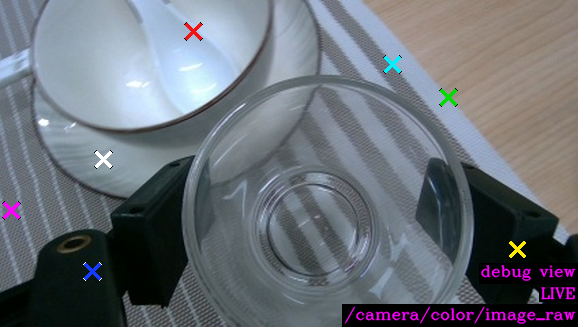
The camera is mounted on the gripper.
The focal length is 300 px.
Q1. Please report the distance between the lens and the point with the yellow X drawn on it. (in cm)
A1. 6.7 cm.

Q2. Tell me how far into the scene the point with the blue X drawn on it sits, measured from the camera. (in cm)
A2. 5.7 cm.

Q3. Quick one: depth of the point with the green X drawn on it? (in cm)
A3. 19.2 cm.

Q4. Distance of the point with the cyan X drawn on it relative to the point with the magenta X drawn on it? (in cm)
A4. 27.3 cm.

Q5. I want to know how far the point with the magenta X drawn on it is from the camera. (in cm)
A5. 19.5 cm.

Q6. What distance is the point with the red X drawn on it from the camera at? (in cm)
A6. 18.3 cm.

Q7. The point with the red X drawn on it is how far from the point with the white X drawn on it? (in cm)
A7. 9.7 cm.

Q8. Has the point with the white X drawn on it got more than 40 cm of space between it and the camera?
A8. No.

